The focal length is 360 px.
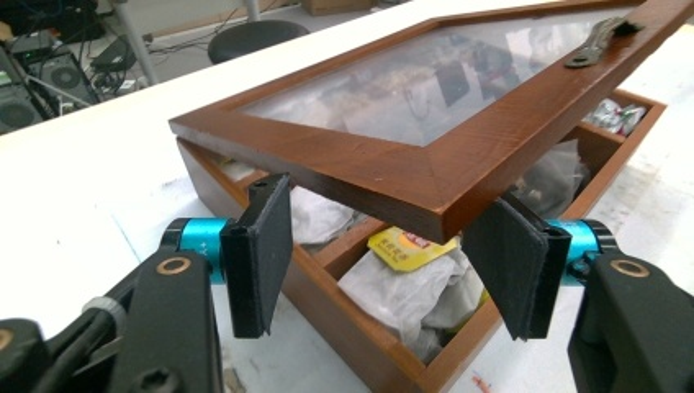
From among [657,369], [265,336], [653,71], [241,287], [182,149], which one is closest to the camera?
[657,369]

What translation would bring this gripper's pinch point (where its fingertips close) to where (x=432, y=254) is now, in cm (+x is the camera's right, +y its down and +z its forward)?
(2.6, 1.7, 3.6)

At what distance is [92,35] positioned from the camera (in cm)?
215.4

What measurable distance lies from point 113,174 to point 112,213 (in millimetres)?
45

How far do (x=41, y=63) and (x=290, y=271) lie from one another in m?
1.569

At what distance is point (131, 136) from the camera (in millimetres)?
308

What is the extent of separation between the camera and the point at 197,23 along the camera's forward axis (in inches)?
88.30

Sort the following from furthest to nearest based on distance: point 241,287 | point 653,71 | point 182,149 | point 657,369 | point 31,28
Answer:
point 31,28 > point 653,71 > point 182,149 > point 241,287 > point 657,369

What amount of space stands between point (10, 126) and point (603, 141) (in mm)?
1515

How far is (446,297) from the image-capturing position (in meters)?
0.145

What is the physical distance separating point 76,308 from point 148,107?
22.0 cm

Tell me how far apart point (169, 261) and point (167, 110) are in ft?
1.038

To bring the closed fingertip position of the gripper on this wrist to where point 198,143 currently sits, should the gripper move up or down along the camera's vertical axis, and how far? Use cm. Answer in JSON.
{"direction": "up", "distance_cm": 3.7}

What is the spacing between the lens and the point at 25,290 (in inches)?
7.78

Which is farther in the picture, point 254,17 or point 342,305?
point 254,17

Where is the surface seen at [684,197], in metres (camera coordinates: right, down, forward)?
(0.239, 0.001, 0.250)

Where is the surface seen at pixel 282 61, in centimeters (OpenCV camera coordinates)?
(-7.6, -15.9, 41.6)

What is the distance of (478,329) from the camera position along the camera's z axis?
12.9 centimetres

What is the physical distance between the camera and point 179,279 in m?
0.065

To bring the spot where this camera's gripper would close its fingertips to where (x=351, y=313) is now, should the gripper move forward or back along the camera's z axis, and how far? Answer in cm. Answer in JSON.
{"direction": "forward", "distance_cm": 1.9}

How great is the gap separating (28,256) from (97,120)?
0.163 m

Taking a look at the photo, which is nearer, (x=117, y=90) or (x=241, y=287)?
(x=241, y=287)

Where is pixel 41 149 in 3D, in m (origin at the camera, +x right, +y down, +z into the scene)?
(-0.258, -0.040, 0.298)

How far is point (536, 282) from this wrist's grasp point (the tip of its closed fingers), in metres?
0.051

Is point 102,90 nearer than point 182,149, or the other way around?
point 182,149

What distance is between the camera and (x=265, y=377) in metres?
0.165

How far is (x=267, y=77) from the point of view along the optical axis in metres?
0.384
